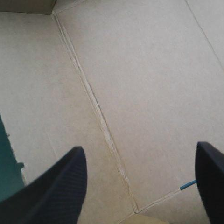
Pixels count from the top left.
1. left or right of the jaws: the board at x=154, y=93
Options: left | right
right
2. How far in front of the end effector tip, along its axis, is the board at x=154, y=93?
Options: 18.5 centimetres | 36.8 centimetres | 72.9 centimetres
18.5 centimetres
